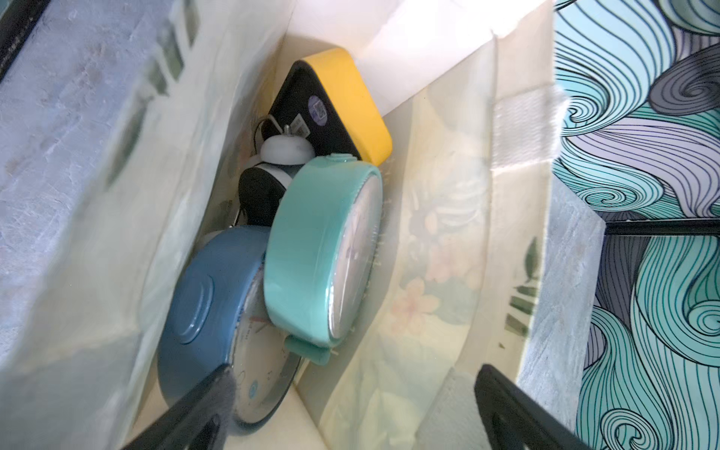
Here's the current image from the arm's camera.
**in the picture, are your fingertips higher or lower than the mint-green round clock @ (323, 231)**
lower

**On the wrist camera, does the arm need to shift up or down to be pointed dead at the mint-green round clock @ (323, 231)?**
up

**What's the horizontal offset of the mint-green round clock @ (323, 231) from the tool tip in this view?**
0.017 m left

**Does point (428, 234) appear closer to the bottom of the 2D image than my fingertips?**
no

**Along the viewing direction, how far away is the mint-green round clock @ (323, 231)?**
~0.134 m

